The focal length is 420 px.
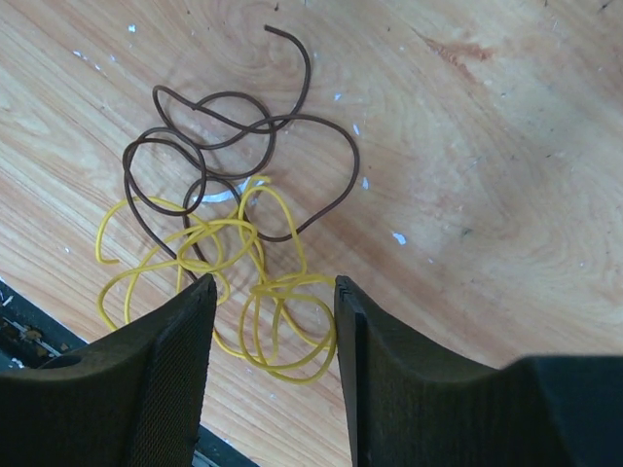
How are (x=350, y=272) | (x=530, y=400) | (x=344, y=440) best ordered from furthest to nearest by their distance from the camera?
(x=344, y=440), (x=350, y=272), (x=530, y=400)

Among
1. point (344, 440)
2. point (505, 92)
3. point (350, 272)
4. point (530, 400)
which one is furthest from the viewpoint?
point (344, 440)

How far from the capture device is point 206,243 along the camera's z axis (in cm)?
18.0

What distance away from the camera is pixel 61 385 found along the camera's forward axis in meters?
0.048

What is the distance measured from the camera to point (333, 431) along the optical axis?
0.202m

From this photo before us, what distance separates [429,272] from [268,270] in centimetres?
6.8

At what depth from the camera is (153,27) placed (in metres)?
0.157

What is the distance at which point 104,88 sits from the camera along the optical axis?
166 millimetres

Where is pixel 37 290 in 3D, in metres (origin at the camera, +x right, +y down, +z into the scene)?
(-0.134, 0.028, 0.198)

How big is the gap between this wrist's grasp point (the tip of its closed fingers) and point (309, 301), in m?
0.038

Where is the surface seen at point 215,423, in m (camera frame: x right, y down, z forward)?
(-0.048, 0.096, 0.209)

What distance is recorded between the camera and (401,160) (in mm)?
162

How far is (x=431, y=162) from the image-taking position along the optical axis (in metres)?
0.161

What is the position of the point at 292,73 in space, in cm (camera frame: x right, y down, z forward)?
(-0.7, -6.0, 15.7)

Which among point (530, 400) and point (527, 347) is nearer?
point (530, 400)

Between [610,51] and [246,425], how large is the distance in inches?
8.49

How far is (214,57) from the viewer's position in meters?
0.158

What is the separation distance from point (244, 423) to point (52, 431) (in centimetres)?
17.1

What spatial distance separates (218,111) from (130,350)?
11.1 cm

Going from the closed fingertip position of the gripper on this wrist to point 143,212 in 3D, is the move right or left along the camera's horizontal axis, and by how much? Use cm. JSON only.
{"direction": "left", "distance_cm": 6.1}

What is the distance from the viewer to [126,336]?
88 mm

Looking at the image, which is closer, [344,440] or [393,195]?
[393,195]

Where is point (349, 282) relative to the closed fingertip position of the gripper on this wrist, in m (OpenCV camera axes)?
(0.025, -0.003, -0.013)

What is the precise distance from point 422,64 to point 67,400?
0.148m

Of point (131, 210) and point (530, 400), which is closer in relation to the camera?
point (530, 400)

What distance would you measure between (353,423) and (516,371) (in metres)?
0.076

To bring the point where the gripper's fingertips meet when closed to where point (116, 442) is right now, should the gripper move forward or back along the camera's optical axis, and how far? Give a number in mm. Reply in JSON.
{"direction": "back", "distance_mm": 86}
